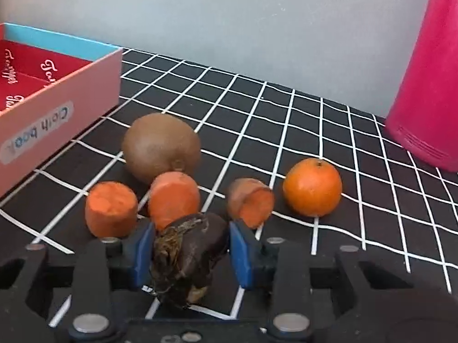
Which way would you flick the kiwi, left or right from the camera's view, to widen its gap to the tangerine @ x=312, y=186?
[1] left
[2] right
[1]

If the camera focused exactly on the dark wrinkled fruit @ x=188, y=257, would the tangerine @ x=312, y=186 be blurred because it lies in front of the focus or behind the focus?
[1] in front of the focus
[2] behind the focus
[2]

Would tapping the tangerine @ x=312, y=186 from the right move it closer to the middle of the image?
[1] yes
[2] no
[1]

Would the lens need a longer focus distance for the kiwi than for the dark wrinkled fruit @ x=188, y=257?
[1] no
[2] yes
[2]

